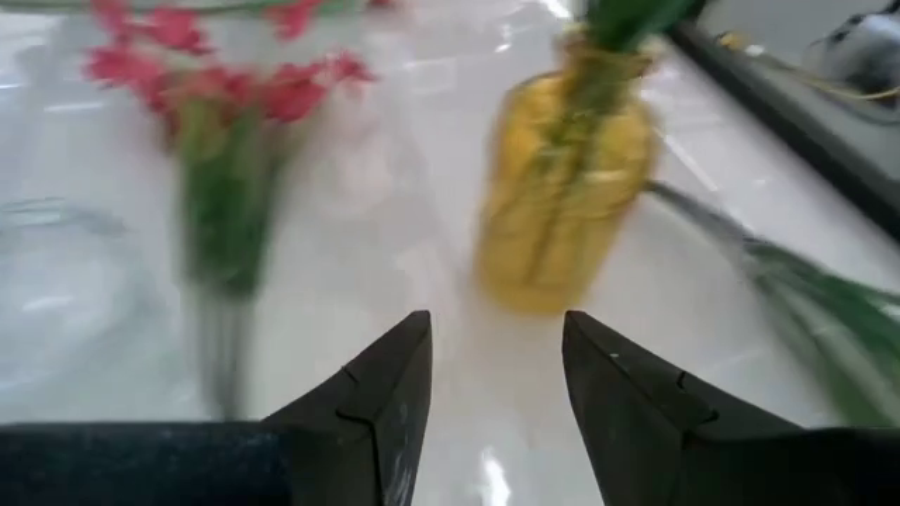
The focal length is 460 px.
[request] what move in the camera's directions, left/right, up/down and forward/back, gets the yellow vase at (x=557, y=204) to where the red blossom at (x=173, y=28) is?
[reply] 8.5 inches to the left, 4.8 inches up, 4.2 inches forward
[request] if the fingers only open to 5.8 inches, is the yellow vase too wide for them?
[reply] no
